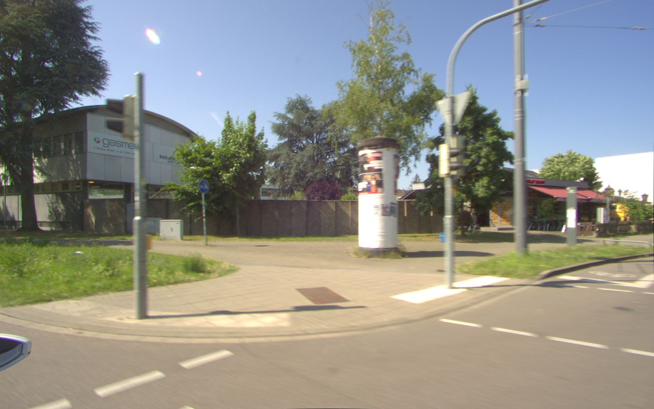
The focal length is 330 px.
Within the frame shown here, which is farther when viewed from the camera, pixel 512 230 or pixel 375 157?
pixel 512 230

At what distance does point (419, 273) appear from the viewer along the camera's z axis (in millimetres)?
8960

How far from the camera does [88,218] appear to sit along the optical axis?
25312 mm

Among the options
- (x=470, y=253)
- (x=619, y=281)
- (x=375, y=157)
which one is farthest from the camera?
(x=470, y=253)

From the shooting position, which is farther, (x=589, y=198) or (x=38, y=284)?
(x=589, y=198)

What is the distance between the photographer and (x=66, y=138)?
1017 inches

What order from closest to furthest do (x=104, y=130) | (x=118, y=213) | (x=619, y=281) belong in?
(x=619, y=281), (x=118, y=213), (x=104, y=130)

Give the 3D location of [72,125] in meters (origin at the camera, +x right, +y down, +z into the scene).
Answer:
(-19.31, -6.18, 25.36)

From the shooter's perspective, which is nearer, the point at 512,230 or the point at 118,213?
the point at 118,213

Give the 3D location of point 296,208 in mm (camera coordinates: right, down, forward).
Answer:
(-2098, -164, 22872)

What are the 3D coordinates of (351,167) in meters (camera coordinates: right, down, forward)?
(3.28, -5.78, 46.74)

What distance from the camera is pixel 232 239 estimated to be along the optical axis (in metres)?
18.2

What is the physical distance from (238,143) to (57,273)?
560 inches

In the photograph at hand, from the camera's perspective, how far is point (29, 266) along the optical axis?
7395 millimetres

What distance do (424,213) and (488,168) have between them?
4.07 m

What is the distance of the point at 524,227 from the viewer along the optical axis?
404 inches

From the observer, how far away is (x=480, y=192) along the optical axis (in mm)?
17621

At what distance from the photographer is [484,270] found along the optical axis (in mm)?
9099

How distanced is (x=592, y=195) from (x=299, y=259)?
93.2ft

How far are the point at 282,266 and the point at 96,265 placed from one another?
180 inches

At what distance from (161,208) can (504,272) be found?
22.2 m

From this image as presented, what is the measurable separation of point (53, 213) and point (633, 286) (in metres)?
35.5

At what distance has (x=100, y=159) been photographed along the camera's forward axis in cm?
2501
